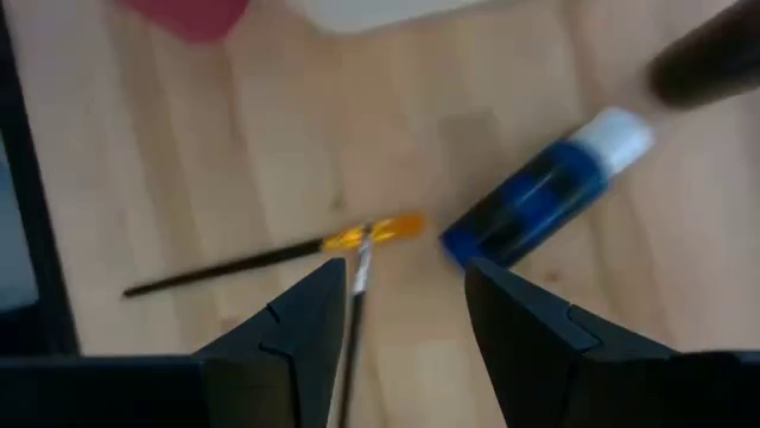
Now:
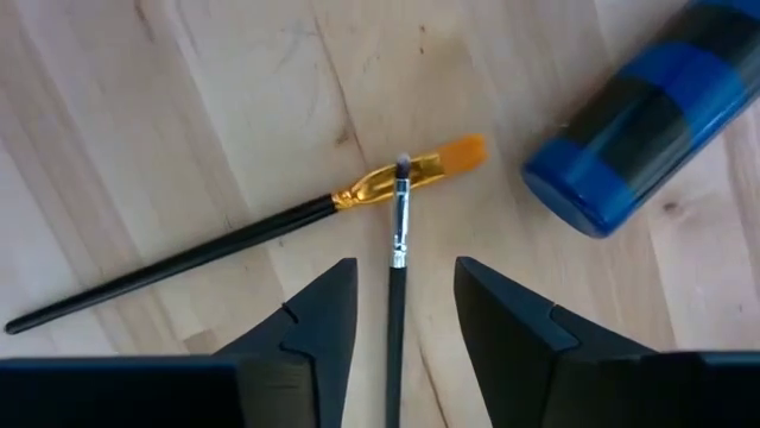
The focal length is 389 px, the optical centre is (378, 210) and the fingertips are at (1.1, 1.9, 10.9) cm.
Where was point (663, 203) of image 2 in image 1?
[548, 274]
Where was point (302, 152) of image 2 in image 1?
[311, 211]
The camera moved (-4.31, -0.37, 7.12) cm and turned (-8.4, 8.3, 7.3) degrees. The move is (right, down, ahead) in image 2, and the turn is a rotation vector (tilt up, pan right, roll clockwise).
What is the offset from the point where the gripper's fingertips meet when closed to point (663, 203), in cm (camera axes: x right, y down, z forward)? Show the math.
In image 1: (548, 274)
Lens distortion: small
Without the rotation = (548, 274) rotated by (8.4, -8.3, -7.3) degrees = (486, 197)
Disparity in x = 486 - 663 = -177 px
Pixels from centre = 486 - 378 = 108 px
Depth = (focal length · move right - pixels from centre · move ahead) / disparity = (389 · (-4.31) - 108 · 7.12) / (-177) = (-1676.59 - 768.96) / (-177) = -2445.55 / (-177) = 13.8 cm
Right of the camera ≈ 10.3 cm
Down from the camera ≈ -0.2 cm
From the fingertips = (right, down, depth) - fingertips = (10.3, -0.2, 13.8) - (1.1, 1.9, 10.9) = (9.2, -2.1, 2.9) cm
Would the fingertips close on that exact spot? no
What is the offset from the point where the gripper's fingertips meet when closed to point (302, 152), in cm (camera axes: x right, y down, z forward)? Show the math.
In image 1: (311, 211)
Lens distortion: small
Without the rotation = (311, 211) rotated by (8.4, -8.3, -7.3) degrees = (247, 165)
Disparity in x = 247 - 302 = -55 px
Pixels from centre = 247 - 378 = -131 px
Depth = (focal length · move right - pixels from centre · move ahead) / disparity = (389 · (-4.31) - (-131) · 7.12) / (-55) = (-1676.59 - (-932.72)) / (-55) = -743.87 / (-55) = 13.5 cm
Right of the camera = (x - centre x) · depth / focal length = (302 - 378) · 13.5 / 389 = -2.6 cm
Down from the camera = (y - centre y) · depth / focal length = (152 - 210) · 13.5 / 389 = -2.0 cm
From the fingertips = (right, down, depth) - fingertips = (-2.6, -2.0, 13.5) - (1.1, 1.9, 10.9) = (-3.7, -3.9, 2.6) cm
Would the fingertips close on that exact spot? no
